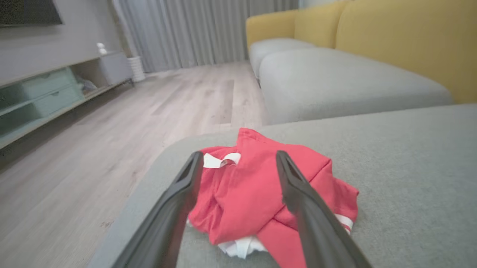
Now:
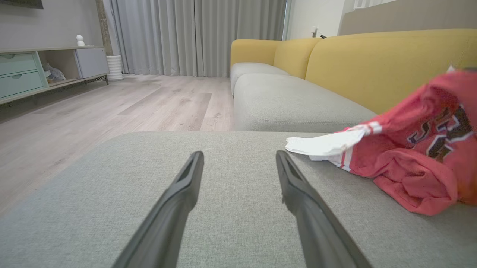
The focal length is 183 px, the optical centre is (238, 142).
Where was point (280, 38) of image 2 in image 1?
[297, 6]
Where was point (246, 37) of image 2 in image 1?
[260, 11]
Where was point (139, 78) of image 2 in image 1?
[160, 75]
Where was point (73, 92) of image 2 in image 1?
[105, 100]
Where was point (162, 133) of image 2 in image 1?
[218, 136]
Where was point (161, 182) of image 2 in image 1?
hidden
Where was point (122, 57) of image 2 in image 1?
[141, 57]
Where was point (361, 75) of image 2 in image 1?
[407, 36]
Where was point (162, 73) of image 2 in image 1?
[180, 66]
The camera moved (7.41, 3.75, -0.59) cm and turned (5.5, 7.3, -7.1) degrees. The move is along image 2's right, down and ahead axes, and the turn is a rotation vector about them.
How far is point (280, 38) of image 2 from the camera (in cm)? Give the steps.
Same point in image 1: (297, 6)
Lens distortion: small
With the camera's turn undone = (297, 6) rotated by (-5.5, -7.3, 7.1) degrees = (283, 42)
Parallax in y = 42 - 38 = 4 px, too small to triangulate
Depth: about 325.0 cm
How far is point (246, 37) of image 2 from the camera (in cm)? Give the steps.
Same point in image 1: (260, 11)
Lens distortion: small
With the camera's turn undone = (260, 11) rotated by (-5.5, -7.3, 7.1) degrees = (250, 39)
Parallax in x = 250 - 246 = 4 px, too small to triangulate
Depth: about 320.2 cm
